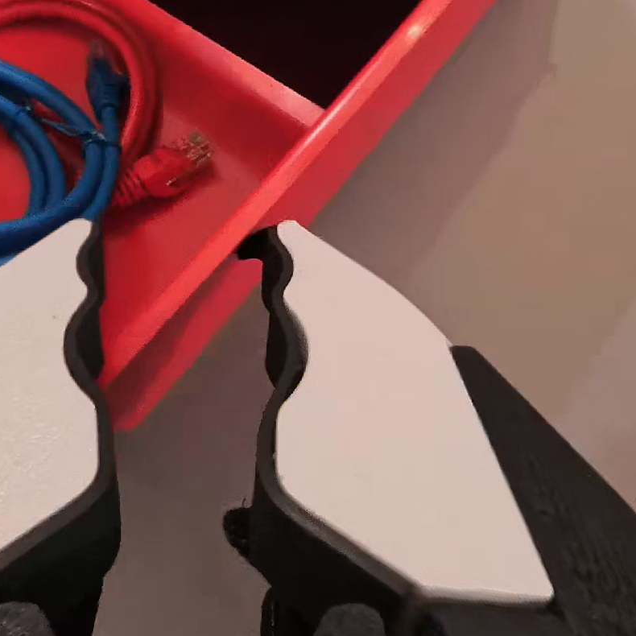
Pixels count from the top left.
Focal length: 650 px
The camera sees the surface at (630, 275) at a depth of 0.237m.
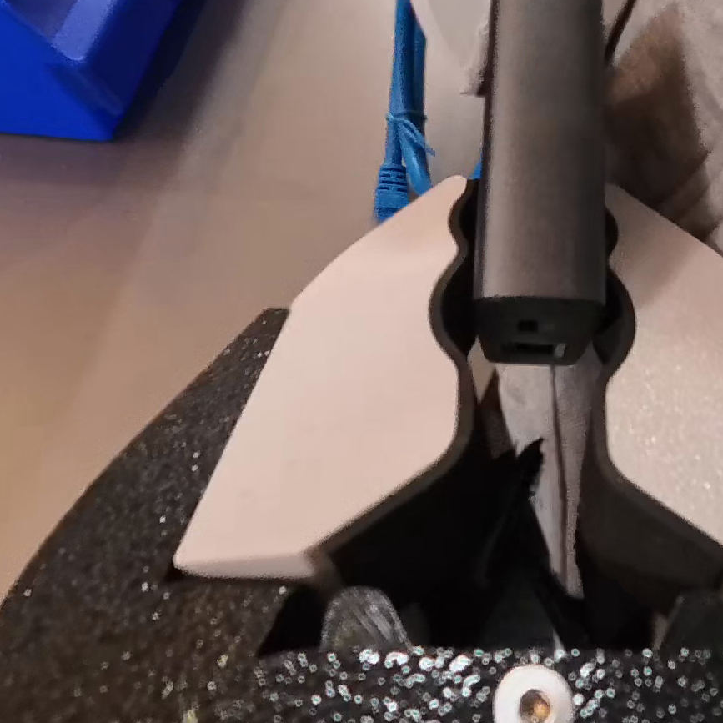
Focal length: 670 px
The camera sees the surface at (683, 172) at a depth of 0.106m.
